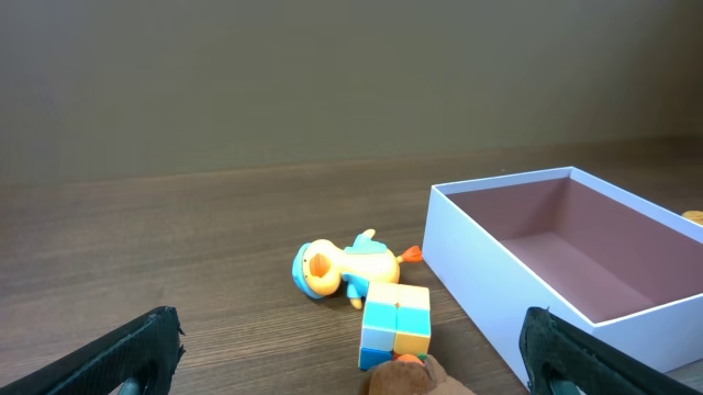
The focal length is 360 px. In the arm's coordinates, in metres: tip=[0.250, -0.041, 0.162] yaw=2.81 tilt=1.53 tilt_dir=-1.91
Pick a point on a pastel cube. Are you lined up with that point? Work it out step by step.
Pastel cube: at (392, 323)
Going straight down, the gripper lands: below the picture
Error right in the picture ≈ 0.034 m
Error up in the picture ≈ 0.116 m
Picture right, in the arm's axes = (cos(yaw), sin(yaw)) = (cos(2.81), sin(2.81)) = (-0.946, 0.326)
Picture up, in the arm's axes = (-sin(yaw), cos(yaw)) = (-0.326, -0.946)
Move = error right * picture right + error up * picture up = 0.034 * (-0.946, 0.326) + 0.116 * (-0.326, -0.946) = (-0.070, -0.099) m
Goal = tip + move = (0.250, -0.041) + (-0.070, -0.099) = (0.180, -0.140) m
Distance to move = sqrt((-0.070)^2 + (-0.099)^2) = 0.121 m
Lined up (within 0.02 m)? 0.121 >= 0.02, so no
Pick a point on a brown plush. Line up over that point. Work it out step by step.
Brown plush: at (415, 377)
Going straight down, the gripper lands: below the picture
Error right in the picture ≈ 0.041 m
Error up in the picture ≈ 0.063 m
Picture right, in the arm's axes = (cos(yaw), sin(yaw)) = (cos(2.81), sin(2.81)) = (-0.946, 0.326)
Picture up, in the arm's axes = (-sin(yaw), cos(yaw)) = (-0.326, -0.946)
Move = error right * picture right + error up * picture up = 0.041 * (-0.946, 0.326) + 0.063 * (-0.326, -0.946) = (-0.059, -0.046) m
Goal = tip + move = (0.250, -0.041) + (-0.059, -0.046) = (0.191, -0.087) m
Distance to move = sqrt((-0.059)^2 + (-0.046)^2) = 0.075 m
Lined up to begin with (within 0.02 m)? 0.075 >= 0.02, so no
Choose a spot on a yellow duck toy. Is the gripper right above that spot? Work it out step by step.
Yellow duck toy: at (334, 267)
Going straight down, the gripper lands: below the picture
Error right in the picture ≈ -0.012 m
Error up in the picture ≈ 0.187 m
Picture right, in the arm's axes = (cos(yaw), sin(yaw)) = (cos(2.81), sin(2.81)) = (-0.946, 0.326)
Picture up, in the arm's axes = (-sin(yaw), cos(yaw)) = (-0.326, -0.946)
Move = error right * picture right + error up * picture up = -0.012 * (-0.946, 0.326) + 0.187 * (-0.326, -0.946) = (-0.050, -0.181) m
Goal = tip + move = (0.250, -0.041) + (-0.050, -0.181) = (0.200, -0.222) m
Distance to move = sqrt((-0.050)^2 + (-0.181)^2) = 0.188 m
Lined up (within 0.02 m)? 0.188 >= 0.02, so no
